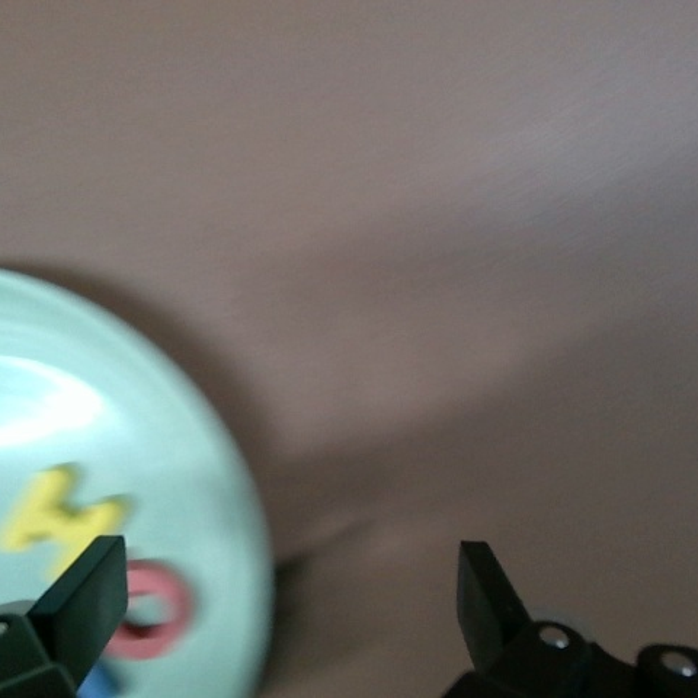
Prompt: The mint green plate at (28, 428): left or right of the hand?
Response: Left.

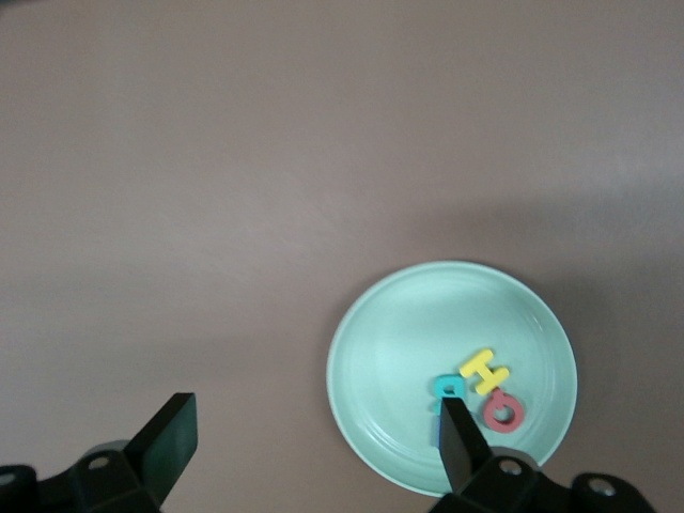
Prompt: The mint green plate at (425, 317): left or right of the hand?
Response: Right.

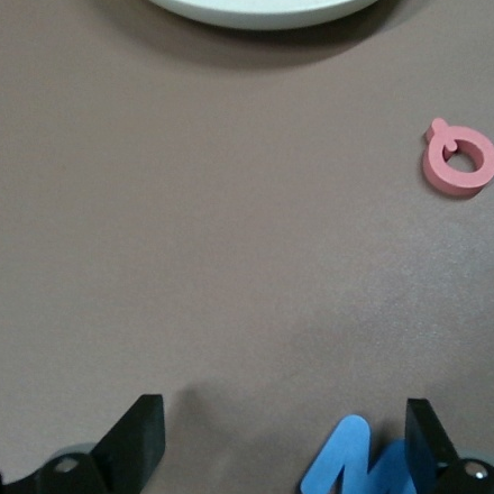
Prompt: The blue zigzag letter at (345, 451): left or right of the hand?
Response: Right.

